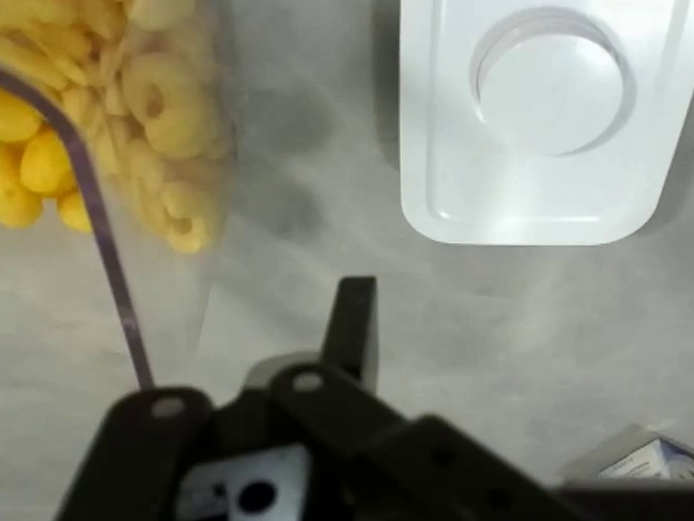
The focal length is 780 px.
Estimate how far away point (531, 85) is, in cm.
27.0
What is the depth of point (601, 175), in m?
0.307
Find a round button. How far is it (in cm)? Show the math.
Position in the image: (551, 78)
Endpoints: (478, 100), (621, 69)
Size in pixels = sqrt((621 - 478)**2 + (100 - 69)**2) = 146 px
Real size ~ 5.0 cm
Depth = focal length * real size / size in pixels = 780 * 5.0 / 146 = 26.7 cm
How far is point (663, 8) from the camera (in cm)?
26.1
